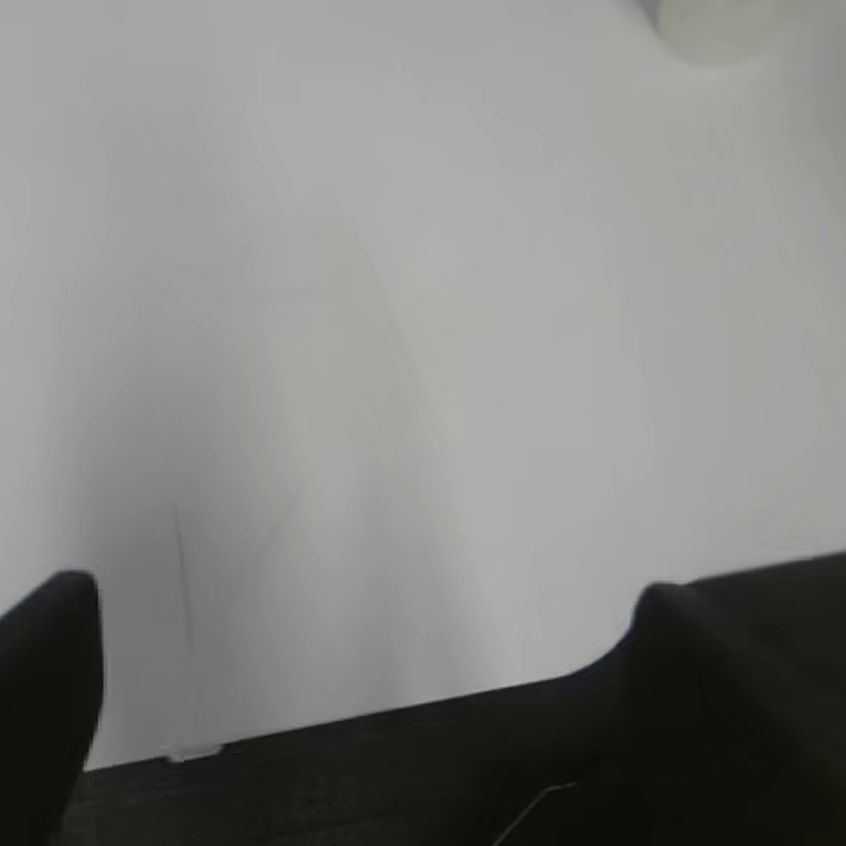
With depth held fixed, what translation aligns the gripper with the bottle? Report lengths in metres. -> Right 0.158 m, up 0.082 m.
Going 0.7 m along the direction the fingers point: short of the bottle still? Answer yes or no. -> No.
